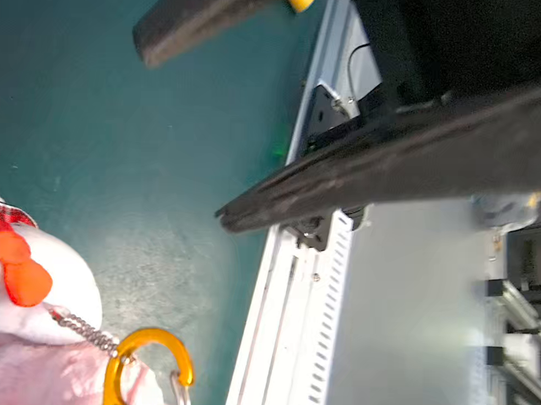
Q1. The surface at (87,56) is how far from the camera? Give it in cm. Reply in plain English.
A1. The camera sees the surface at (87,56) at a depth of 27.7 centimetres.

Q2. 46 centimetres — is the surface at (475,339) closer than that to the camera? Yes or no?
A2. No

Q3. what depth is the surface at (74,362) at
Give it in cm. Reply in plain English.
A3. The distance between the lens and the surface at (74,362) is 13.6 centimetres.

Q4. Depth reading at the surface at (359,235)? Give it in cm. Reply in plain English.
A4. The camera's distance to the surface at (359,235) comes out to 52.0 centimetres.

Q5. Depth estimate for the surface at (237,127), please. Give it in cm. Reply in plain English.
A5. The distance between the lens and the surface at (237,127) is 39.1 centimetres.

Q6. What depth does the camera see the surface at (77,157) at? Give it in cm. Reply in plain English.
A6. The camera depth at the surface at (77,157) is 25.5 centimetres.

